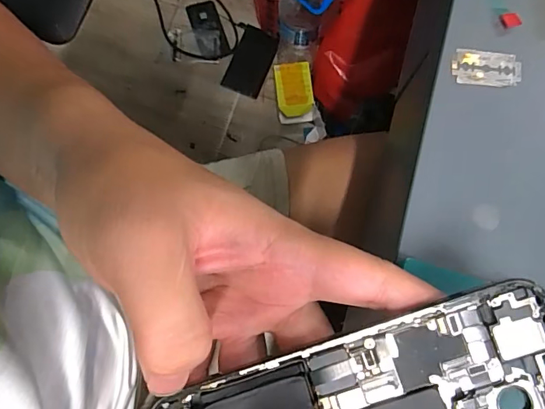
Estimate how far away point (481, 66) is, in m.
0.257
